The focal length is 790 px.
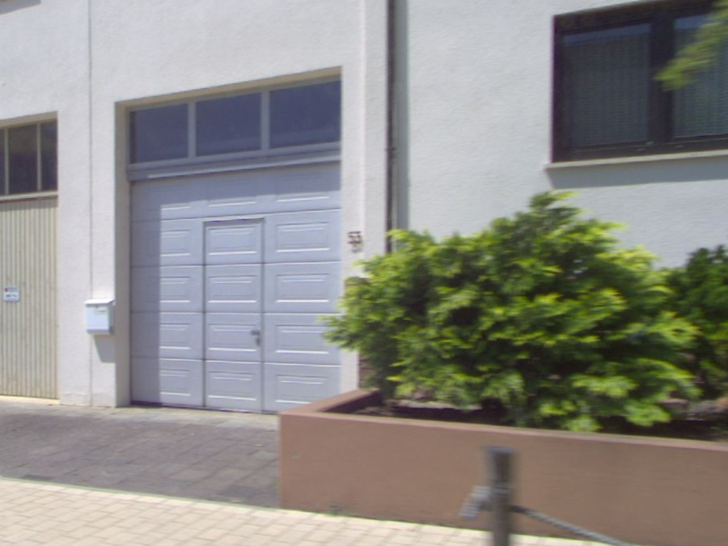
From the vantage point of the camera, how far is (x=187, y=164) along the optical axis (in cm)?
940

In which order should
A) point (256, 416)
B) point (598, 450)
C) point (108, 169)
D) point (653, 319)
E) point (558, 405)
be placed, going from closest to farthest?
1. point (598, 450)
2. point (558, 405)
3. point (653, 319)
4. point (256, 416)
5. point (108, 169)

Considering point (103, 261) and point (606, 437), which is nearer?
point (606, 437)

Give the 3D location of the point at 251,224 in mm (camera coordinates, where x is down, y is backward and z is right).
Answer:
(-545, -9232, -1318)

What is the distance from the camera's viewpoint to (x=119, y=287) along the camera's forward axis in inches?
376

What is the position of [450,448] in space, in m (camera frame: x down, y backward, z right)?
(1.06, -5.14, 0.52)

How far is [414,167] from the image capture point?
8.31m

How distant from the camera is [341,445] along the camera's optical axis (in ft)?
17.6

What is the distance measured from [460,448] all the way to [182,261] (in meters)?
5.35

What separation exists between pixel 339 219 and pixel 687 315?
3.96 meters

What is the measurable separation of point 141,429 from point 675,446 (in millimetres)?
5273

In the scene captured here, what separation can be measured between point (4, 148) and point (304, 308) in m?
5.28

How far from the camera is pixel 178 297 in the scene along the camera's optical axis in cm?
951

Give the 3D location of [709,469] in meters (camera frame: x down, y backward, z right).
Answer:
(1.03, -4.69, 1.82)

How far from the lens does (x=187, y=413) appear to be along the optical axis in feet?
29.7

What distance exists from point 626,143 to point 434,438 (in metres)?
3.92

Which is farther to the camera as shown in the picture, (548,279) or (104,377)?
(104,377)

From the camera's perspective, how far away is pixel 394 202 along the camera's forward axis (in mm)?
8233

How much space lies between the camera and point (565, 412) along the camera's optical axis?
5.70 m

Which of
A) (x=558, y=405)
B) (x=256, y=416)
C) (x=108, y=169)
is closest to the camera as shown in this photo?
(x=558, y=405)

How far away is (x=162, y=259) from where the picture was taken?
9632 millimetres

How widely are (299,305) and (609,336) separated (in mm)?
3794

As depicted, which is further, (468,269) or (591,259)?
(591,259)
